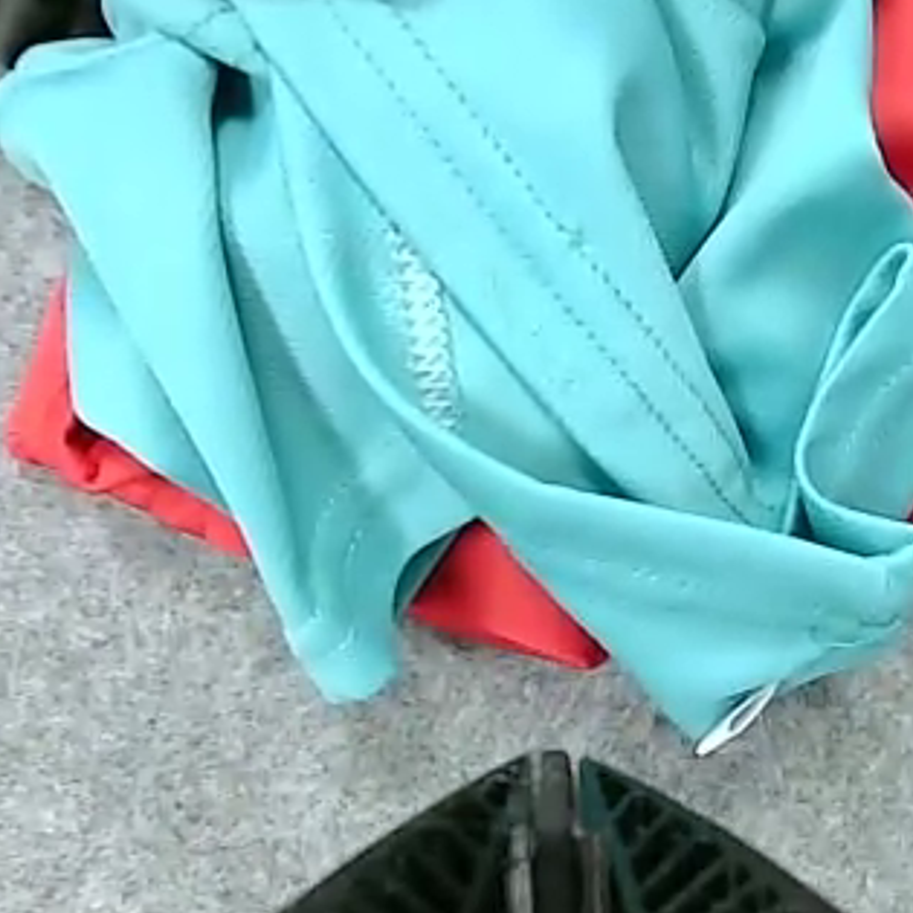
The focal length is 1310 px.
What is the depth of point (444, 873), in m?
0.114
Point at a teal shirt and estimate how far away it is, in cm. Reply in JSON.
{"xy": [526, 236], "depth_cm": 18.2}
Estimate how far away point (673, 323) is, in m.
0.192
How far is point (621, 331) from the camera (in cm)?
18.9
